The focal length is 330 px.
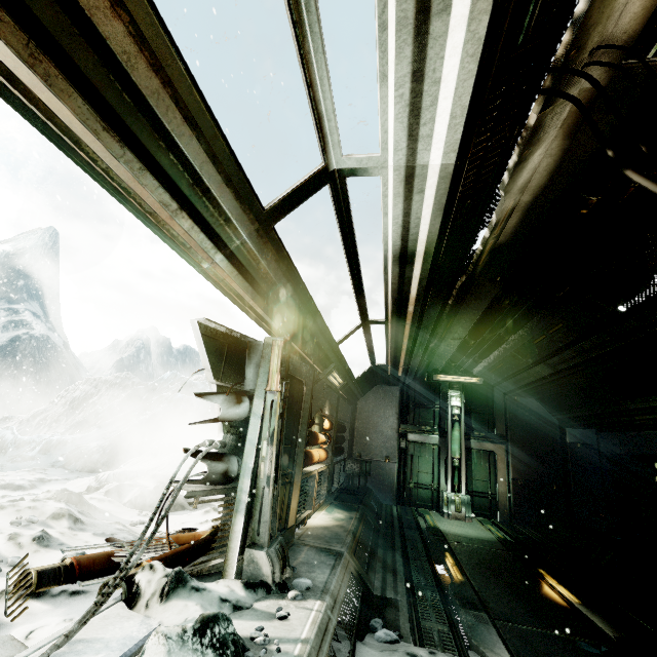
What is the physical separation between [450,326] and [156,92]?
23.2ft

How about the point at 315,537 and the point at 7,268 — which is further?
the point at 7,268

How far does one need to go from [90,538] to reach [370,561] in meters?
4.24

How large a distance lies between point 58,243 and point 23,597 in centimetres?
8069

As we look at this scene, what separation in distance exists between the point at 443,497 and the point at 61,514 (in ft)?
32.2

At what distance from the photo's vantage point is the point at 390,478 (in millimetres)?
11453

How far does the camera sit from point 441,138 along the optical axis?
7.30 ft

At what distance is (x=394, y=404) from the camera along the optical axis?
1222 centimetres

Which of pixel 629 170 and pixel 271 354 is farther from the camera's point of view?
pixel 271 354

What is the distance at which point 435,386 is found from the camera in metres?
12.2

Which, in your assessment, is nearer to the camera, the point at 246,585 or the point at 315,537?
the point at 246,585

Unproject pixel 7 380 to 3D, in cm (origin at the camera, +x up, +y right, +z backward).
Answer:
(-560, -3467, -3550)

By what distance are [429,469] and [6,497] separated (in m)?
12.6

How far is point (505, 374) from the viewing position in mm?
10414

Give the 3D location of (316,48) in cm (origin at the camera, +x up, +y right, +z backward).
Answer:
(153, -6, -179)

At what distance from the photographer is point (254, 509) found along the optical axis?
3.64m

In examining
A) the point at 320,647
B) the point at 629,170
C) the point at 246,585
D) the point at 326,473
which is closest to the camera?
the point at 629,170

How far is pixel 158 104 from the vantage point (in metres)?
1.54

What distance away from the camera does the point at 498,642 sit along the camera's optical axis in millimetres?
3742

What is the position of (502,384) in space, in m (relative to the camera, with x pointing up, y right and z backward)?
(-1.88, 5.85, -11.05)

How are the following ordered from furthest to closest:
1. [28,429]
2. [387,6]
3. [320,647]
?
1. [28,429]
2. [320,647]
3. [387,6]

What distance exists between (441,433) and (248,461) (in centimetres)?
955

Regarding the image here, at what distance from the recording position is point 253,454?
377 centimetres
